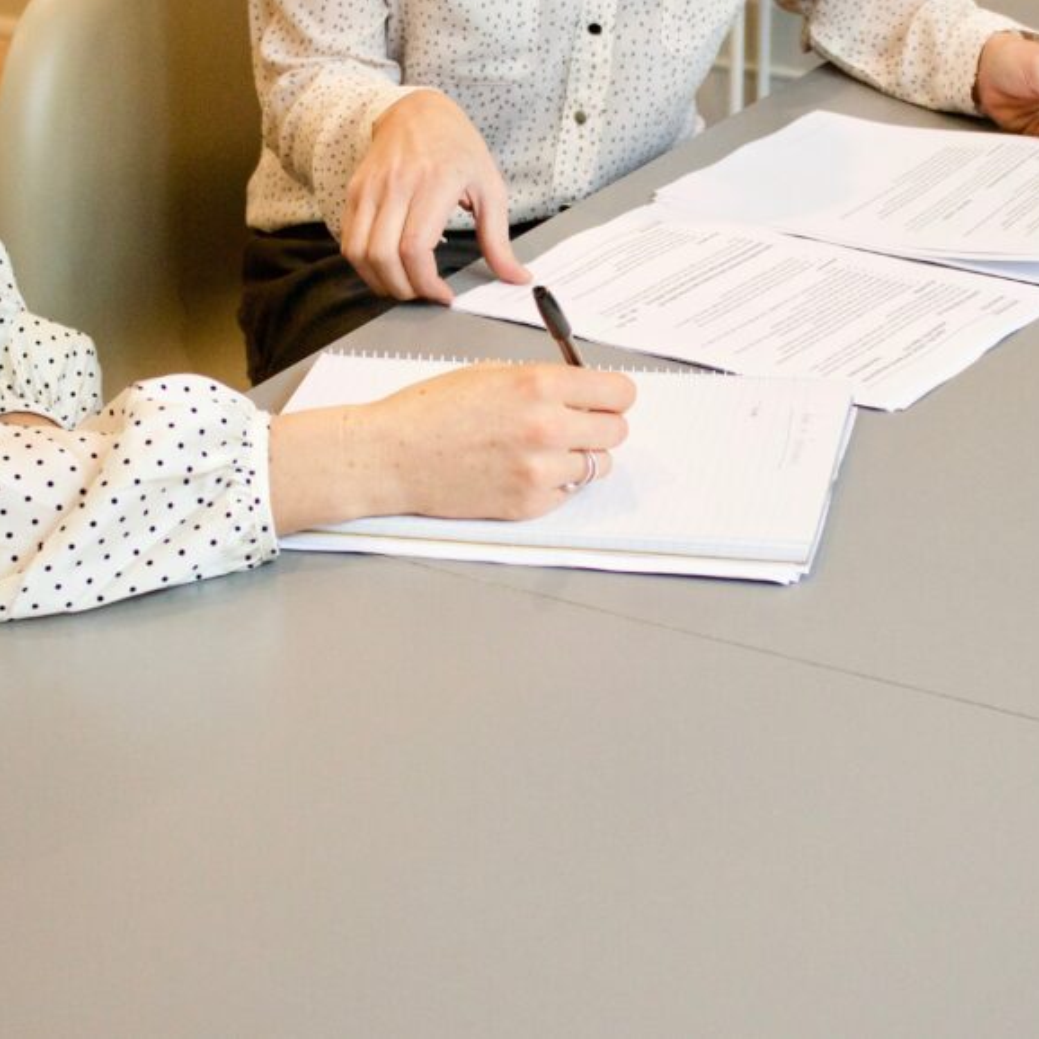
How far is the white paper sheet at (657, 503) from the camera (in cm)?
95.2
